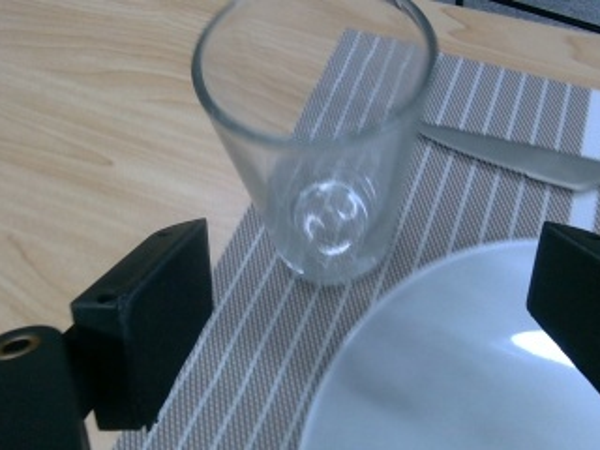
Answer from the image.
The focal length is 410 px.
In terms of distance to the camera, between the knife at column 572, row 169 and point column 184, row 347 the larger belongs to the knife at column 572, row 169.
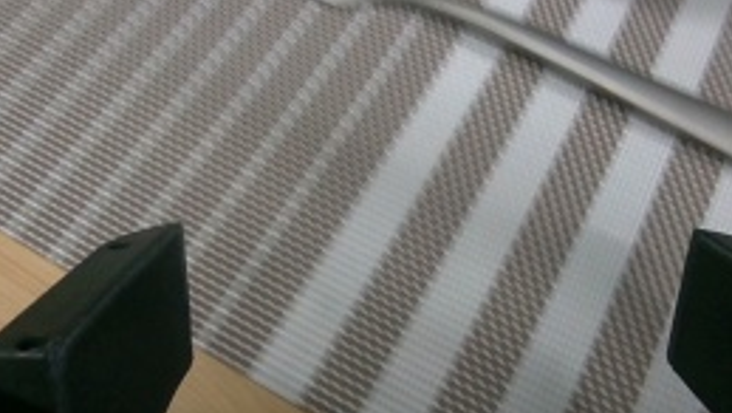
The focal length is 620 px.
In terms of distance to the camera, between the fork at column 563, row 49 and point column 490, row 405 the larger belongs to the fork at column 563, row 49.
